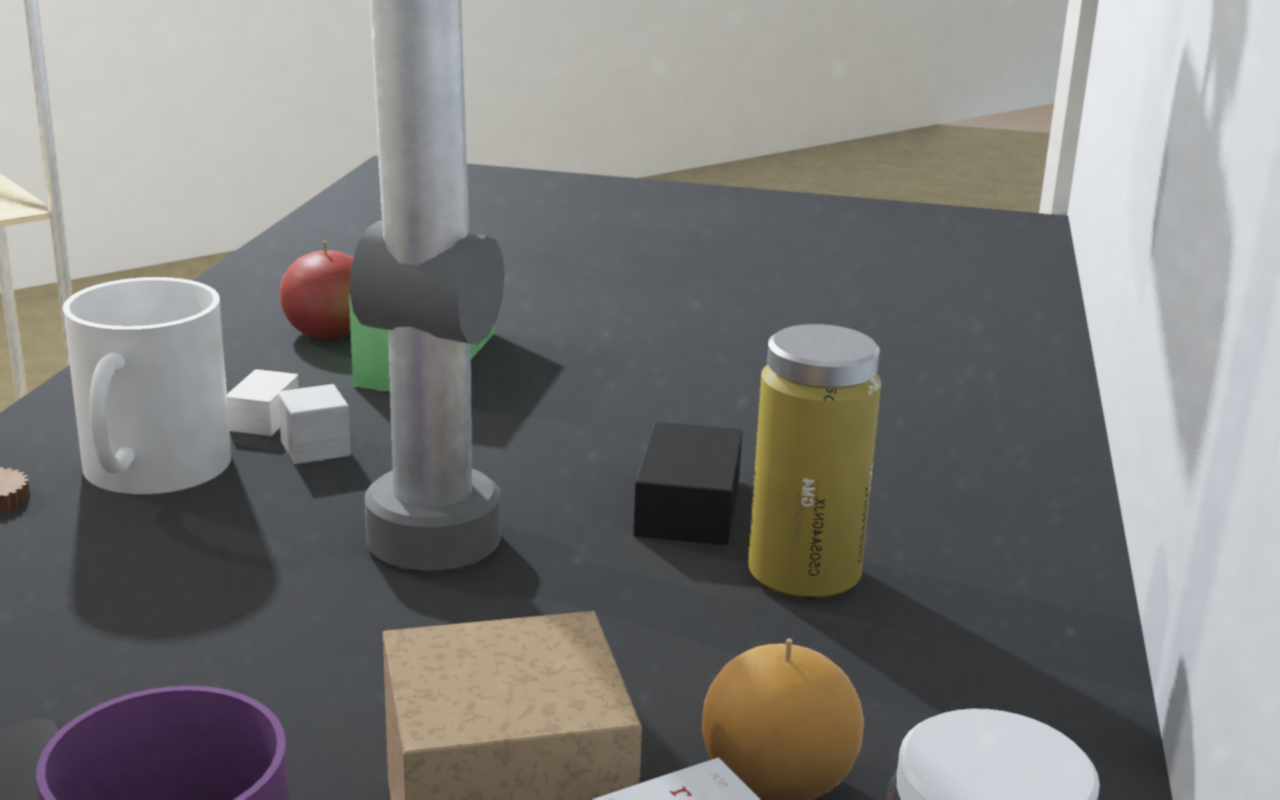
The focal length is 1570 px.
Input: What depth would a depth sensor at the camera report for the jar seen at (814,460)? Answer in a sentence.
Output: That's 82.1 cm.
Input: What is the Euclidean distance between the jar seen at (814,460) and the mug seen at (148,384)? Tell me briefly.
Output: Close to 39.6 cm.
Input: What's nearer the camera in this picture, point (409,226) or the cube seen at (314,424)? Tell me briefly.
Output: Point (409,226).
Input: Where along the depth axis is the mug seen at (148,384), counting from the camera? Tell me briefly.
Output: Somewhere near 92.3 cm.
